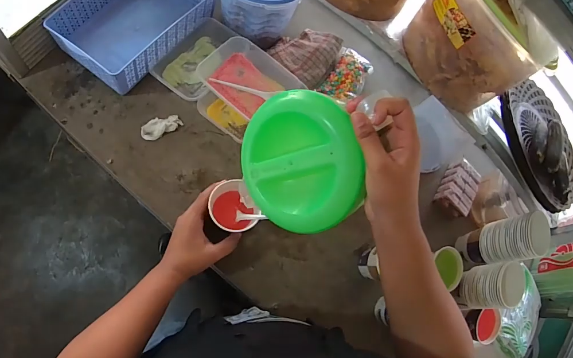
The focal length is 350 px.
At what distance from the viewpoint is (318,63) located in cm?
68.0

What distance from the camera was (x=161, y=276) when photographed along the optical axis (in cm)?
45.5

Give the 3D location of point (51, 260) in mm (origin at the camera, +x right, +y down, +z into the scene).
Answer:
(-1024, 370, 1286)

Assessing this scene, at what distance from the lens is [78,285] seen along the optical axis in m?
1.284

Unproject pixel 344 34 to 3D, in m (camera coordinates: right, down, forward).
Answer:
(0.153, -0.334, 0.782)

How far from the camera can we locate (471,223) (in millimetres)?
734

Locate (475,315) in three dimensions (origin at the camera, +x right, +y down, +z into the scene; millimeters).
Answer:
(411, 265, 619)

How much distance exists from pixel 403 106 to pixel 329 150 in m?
0.089

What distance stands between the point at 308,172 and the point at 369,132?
3.19 inches

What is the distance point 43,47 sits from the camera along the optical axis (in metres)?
0.543

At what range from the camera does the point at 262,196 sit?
40.9 centimetres

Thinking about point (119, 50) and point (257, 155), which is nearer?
point (257, 155)

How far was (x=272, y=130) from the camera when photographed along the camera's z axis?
39.4cm

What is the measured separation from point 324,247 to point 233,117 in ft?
0.920

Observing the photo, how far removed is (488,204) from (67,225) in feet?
5.121

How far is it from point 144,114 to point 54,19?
0.269m

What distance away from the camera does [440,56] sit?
472mm

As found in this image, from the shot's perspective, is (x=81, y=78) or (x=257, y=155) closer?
(x=257, y=155)

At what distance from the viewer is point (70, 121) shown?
547mm

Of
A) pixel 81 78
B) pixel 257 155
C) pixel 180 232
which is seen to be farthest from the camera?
pixel 81 78

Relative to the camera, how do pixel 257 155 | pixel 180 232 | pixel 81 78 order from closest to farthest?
pixel 257 155, pixel 180 232, pixel 81 78

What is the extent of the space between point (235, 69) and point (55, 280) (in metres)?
1.305
